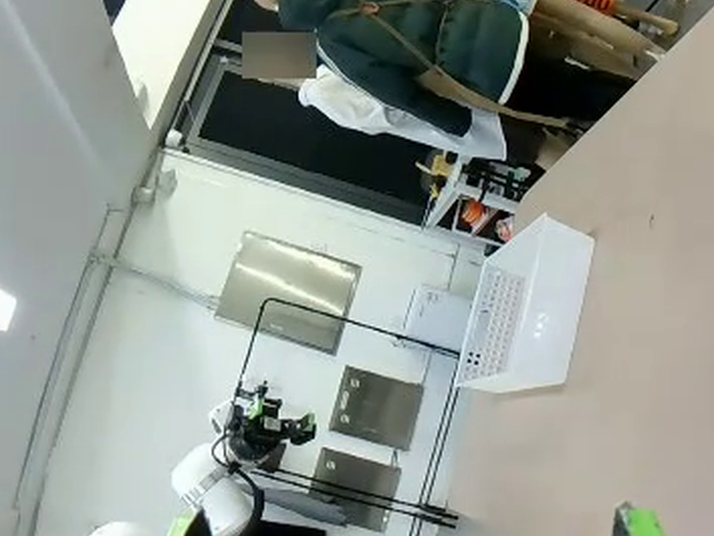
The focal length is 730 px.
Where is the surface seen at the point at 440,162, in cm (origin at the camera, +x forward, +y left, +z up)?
(358.3, -40.8, 52.3)

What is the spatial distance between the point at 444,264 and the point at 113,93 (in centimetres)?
220.5

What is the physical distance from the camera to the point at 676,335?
2.003 feet

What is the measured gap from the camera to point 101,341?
4137 mm

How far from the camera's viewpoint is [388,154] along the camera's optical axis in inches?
187.69

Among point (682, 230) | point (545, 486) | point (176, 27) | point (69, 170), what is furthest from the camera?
point (176, 27)

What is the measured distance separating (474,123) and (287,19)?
0.750m

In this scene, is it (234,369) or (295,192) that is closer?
(234,369)

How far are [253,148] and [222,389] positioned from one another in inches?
61.85

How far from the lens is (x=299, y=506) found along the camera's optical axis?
13.079 feet

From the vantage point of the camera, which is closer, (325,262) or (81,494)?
(81,494)

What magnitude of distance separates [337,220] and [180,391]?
1.407 m

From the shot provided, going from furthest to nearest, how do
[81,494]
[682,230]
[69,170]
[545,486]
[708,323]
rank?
[81,494]
[69,170]
[545,486]
[682,230]
[708,323]

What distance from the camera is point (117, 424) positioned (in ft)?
13.178

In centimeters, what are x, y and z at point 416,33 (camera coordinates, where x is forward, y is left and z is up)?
(217.7, -17.5, 72.2)

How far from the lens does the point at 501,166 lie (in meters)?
3.323

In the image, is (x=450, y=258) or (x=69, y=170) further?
(x=450, y=258)

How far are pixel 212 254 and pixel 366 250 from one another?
929 millimetres

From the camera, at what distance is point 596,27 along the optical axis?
2447mm

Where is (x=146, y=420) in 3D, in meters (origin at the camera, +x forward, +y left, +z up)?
(4.044, 1.216, -0.858)

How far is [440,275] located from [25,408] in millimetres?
2530

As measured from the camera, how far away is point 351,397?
4175 millimetres

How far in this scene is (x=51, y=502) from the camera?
3846mm
